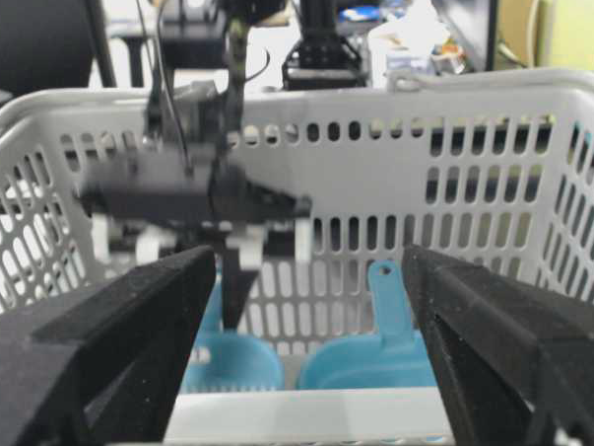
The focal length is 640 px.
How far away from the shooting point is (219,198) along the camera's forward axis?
14.16 inches

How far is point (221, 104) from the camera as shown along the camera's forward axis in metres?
0.393

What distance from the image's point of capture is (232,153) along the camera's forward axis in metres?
0.458

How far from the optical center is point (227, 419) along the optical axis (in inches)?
8.27

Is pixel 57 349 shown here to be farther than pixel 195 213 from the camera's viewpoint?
No

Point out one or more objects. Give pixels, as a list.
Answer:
- brush [236,358]

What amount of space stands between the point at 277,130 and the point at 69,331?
0.367 meters

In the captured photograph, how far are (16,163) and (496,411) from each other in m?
0.371

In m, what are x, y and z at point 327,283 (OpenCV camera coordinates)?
(0.024, 0.047, 0.496)

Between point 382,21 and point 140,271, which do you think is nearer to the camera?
point 140,271

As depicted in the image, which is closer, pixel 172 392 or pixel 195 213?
pixel 172 392

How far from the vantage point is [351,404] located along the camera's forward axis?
0.213 meters

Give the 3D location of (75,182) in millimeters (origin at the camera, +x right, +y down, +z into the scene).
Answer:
(-162, -30, 469)

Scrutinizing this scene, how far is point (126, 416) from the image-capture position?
0.387ft

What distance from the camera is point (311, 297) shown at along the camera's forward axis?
1.650 feet

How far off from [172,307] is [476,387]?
60 millimetres

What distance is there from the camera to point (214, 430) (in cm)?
20.8

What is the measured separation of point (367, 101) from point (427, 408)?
0.269 metres
